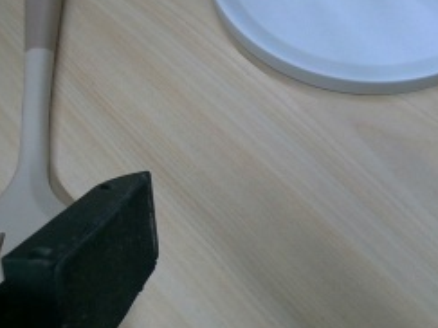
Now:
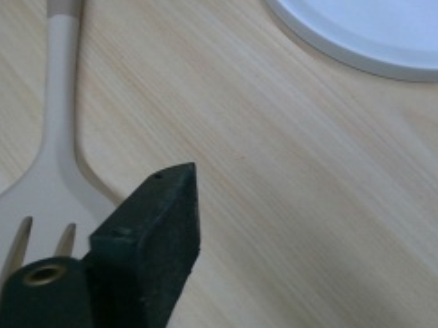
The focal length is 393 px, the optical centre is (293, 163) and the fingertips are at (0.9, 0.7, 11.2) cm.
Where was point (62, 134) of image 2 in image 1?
[36, 156]
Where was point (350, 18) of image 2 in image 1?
[302, 38]
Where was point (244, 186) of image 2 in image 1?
[203, 198]
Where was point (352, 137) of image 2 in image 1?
[305, 149]
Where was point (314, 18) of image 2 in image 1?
[269, 40]
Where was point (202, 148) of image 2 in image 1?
[166, 164]
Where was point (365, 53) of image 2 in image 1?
[316, 70]
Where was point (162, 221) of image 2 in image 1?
[95, 238]
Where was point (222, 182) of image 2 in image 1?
[183, 195]
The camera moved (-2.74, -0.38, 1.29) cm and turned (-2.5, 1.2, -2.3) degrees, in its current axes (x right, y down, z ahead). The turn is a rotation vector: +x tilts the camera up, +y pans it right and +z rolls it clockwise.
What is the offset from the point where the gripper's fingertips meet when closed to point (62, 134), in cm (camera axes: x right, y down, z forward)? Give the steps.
Match in image 1: (36, 156)
Lens distortion: small
With the camera's turn undone = (36, 156) rotated by (2.5, -1.2, 2.3) degrees = (24, 128)
Parallax in x = 24 - 62 = -38 px
Pixels from centre = 24 - 293 = -269 px
Depth = (focal length * move right - pixels from centre * move ahead) / parallax = (393 * (-2.74) - (-269) * 1.29) / (-38) = (-1076.82 - (-347.01)) / (-38) = -729.81 / (-38) = 19.2 cm
Right of the camera = (x - centre x) * depth / focal length = (62 - 293) * 19.2 / 393 = -11.3 cm
Down from the camera = (y - centre y) * depth / focal length = (134 - 163) * 19.2 / 393 = -1.4 cm
Offset = (right, down, depth) - fingertips = (-11.3, -1.4, 19.2) - (0.9, 0.7, 11.2) = (-12.2, -2.1, 8.0) cm
Would closing now pinch that exact spot? no
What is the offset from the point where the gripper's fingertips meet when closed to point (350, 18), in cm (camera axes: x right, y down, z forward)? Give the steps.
Match in image 1: (302, 38)
Lens distortion: small
With the camera's turn undone = (302, 38) rotated by (2.5, -1.2, 2.3) degrees = (299, 19)
Parallax in x = 299 - 350 = -51 px
Pixels from centre = 299 - 293 = 6 px
Depth = (focal length * move right - pixels from centre * move ahead) / parallax = (393 * (-2.74) - 6 * 1.29) / (-51) = (-1076.82 - 7.74) / (-51) = -1084.56 / (-51) = 21.3 cm
Right of the camera = (x - centre x) * depth / focal length = (350 - 293) * 21.3 / 393 = 3.1 cm
Down from the camera = (y - centre y) * depth / focal length = (18 - 163) * 21.3 / 393 = -7.9 cm
Offset = (right, down, depth) - fingertips = (3.1, -7.9, 21.3) - (0.9, 0.7, 11.2) = (2.2, -8.6, 10.1) cm
Would closing now pinch that exact spot? no
